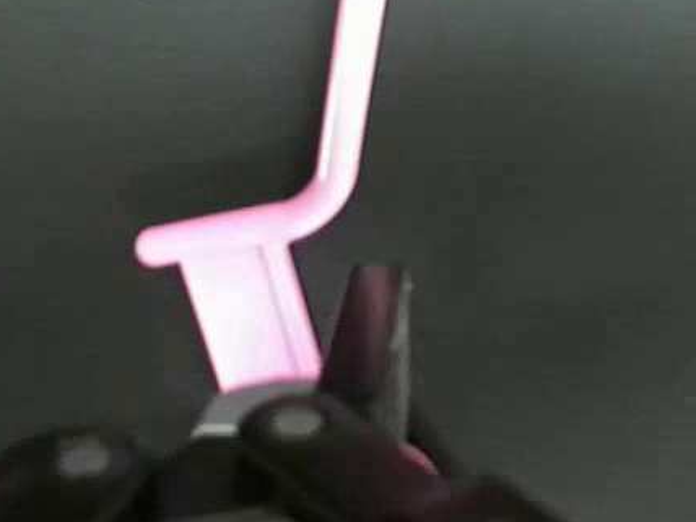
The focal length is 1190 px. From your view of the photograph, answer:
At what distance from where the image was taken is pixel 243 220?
21.5 cm

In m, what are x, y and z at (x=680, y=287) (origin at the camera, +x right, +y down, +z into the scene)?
(0.061, 0.005, 0.213)

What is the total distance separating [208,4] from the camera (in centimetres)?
20.3

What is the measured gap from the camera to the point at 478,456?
0.23 m

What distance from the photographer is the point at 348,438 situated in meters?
0.12

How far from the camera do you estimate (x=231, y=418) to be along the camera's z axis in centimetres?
22.9

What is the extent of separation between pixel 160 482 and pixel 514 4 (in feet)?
0.36

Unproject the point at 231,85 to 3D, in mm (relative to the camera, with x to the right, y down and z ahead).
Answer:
(-20, -30, 209)

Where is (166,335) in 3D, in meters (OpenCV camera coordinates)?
(-0.033, 0.014, 0.231)

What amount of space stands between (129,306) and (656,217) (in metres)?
0.10

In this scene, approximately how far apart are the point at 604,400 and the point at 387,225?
5.4 cm

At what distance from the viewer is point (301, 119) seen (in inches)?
8.24

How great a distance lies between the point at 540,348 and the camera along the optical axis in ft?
0.73

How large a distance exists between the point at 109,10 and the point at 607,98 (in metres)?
0.09

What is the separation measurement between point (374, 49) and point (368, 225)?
0.03m

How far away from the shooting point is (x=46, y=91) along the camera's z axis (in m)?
0.21

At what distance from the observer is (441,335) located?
0.22 metres
